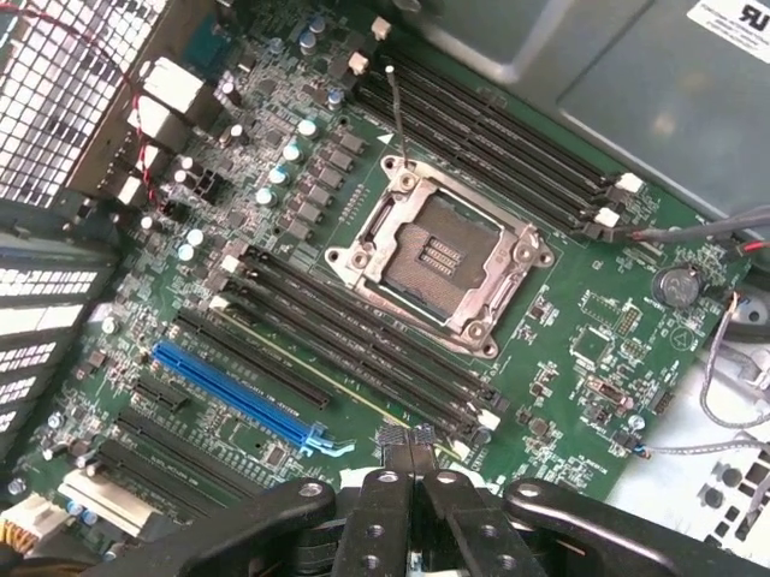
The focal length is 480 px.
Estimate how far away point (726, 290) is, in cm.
23.5
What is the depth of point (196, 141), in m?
0.25
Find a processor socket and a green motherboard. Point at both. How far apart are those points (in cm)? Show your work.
Processor socket: pixel (439, 259), depth ≈ 24.6 cm
Green motherboard: pixel (592, 357), depth ≈ 24.8 cm
Offset across the image ≈ 9.6 cm
Depth offset = 24.8 − 24.6 = 0.2 cm
Distance = √(offset across the image² + depth offset²) = √(9.6² + 0.2²) = 9.6 cm
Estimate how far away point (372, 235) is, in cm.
24.4
